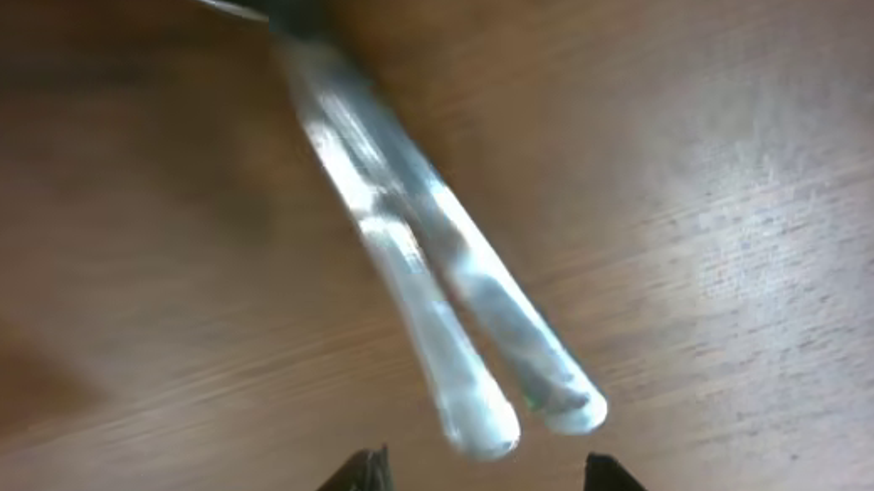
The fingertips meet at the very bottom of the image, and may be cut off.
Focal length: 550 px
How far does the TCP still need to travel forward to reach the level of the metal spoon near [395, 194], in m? The forward offset of the metal spoon near [395, 194] from the gripper's fingertips along the gripper's axis is 0.041 m.
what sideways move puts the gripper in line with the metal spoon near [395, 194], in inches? Measured left/right from the fingertips, the metal spoon near [395, 194] sits 0.7 in to the left.
